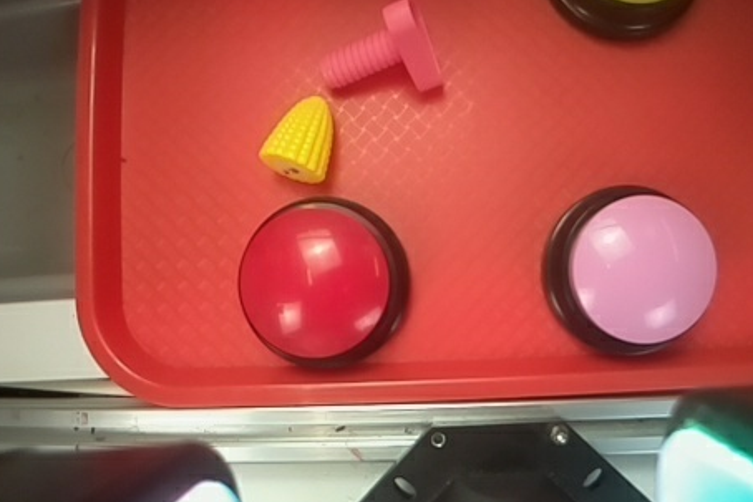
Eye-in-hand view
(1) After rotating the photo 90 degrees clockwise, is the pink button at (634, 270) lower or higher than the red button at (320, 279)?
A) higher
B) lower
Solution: B
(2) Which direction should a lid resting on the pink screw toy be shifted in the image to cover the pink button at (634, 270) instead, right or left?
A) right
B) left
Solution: A
